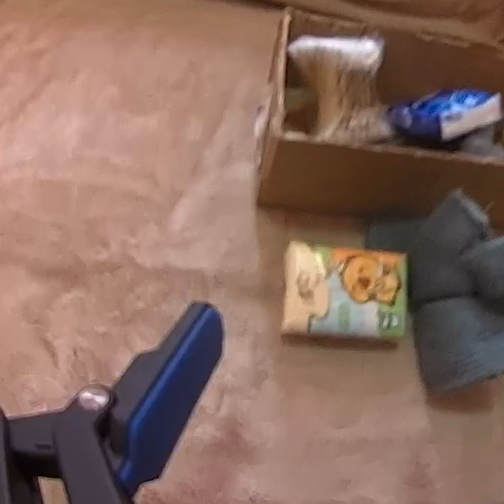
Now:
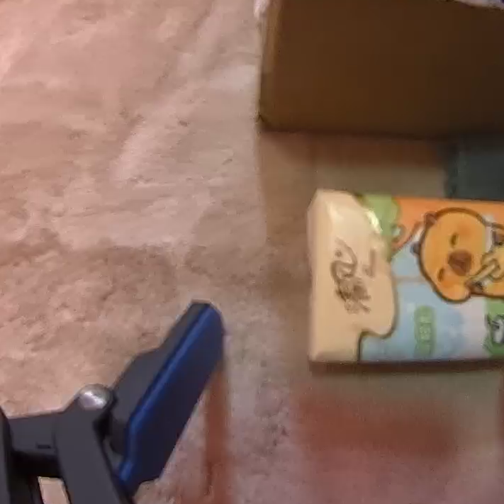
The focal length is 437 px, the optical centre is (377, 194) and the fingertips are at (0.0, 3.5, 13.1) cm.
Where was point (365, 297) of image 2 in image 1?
[313, 297]
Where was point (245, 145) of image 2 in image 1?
[247, 213]
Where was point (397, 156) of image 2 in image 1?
[336, 224]
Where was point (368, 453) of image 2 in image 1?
[314, 389]
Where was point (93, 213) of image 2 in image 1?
[158, 246]
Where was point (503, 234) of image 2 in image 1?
[389, 268]
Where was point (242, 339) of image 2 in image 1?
[244, 322]
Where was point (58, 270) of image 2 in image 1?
[134, 278]
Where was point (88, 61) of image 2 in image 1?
[140, 148]
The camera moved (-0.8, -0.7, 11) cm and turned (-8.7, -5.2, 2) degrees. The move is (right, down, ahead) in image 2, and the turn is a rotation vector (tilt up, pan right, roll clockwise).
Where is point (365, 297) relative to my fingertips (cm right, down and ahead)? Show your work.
Match in image 1: (313, 297)
Lens distortion: small
Without the rotation = (313, 297) rotated by (8.7, 5.2, -2) degrees = (357, 230)
Disparity in y = 230 - 297 = -67 px
Pixels from centre = 230 - 194 = 36 px
Depth = (focal length * move down - pixels from centre * move ahead) / disparity = (437 * (-0.7) - 36 * 11) / (-67) = (-305.9 - 396) / (-67) = -701.9 / (-67) = 10.5 cm
Right of the camera = (x - centre x) * depth / focal length = (365 - 377) * 10.5 / 437 = -0.3 cm
Down from the camera = (y - centre y) * depth / focal length = (297 - 194) * 10.5 / 437 = 2.5 cm
Offset = (right, down, depth) - fingertips = (-0.3, 2.5, 10.5) - (0.0, 3.5, 13.1) = (-0.3, -1.0, -2.6) cm
Between the fingers? maybe
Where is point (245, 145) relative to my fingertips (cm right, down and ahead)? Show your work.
Match in image 1: (247, 213)
Lens distortion: small
Without the rotation = (247, 213) rotated by (8.7, 5.2, -2) degrees = (288, 151)
Disparity in x = 288 - 245 = 43 px
Pixels from centre = 288 - 377 = -89 px
Depth = (focal length * move right - pixels from centre * move ahead) / disparity = (437 * (-0.8) - (-89) * 11) / 43 = (-349.6 - (-979)) / 43 = 629.4 / 43 = 14.6 cm
Right of the camera ~ -4.6 cm
Down from the camera ~ -1.7 cm
Offset = (right, down, depth) - fingertips = (-4.6, -1.7, 14.6) - (0.0, 3.5, 13.1) = (-4.6, -5.2, 1.5) cm
Between the fingers? no
